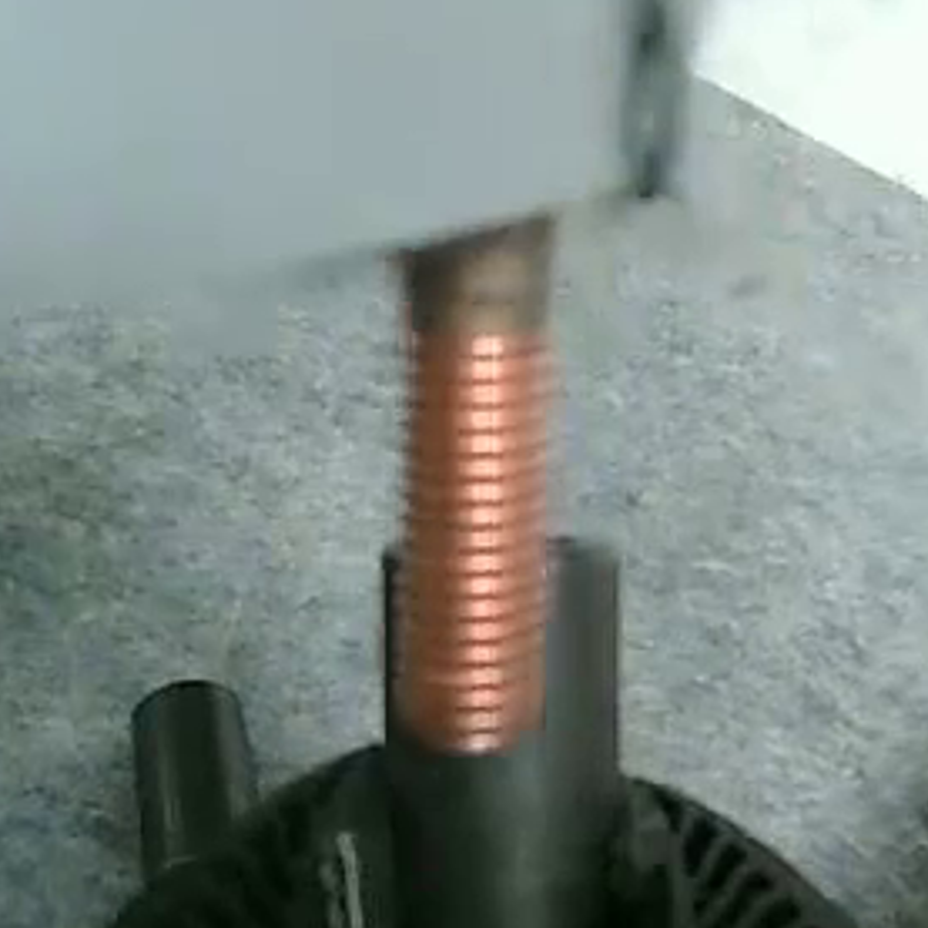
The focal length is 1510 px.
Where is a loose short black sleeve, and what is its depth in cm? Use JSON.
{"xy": [185, 768], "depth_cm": 22.7}
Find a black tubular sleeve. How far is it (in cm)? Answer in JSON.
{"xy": [484, 855], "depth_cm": 10.6}
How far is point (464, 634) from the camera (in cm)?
10.3
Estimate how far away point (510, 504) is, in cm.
10.5
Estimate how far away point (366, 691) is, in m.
0.26
